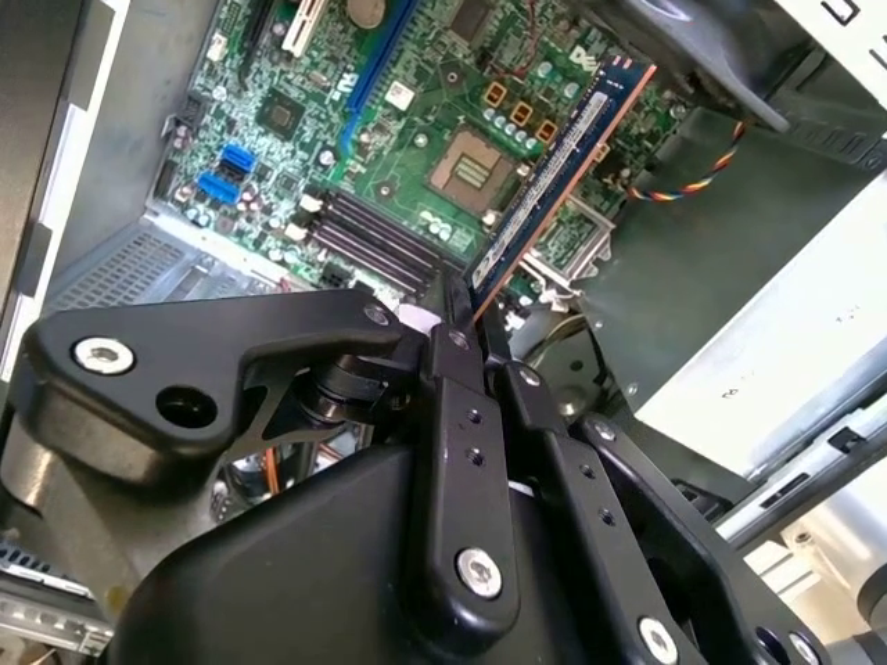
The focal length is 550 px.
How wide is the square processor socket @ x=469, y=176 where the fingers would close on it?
4.1cm

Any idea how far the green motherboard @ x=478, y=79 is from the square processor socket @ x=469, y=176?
5.4cm

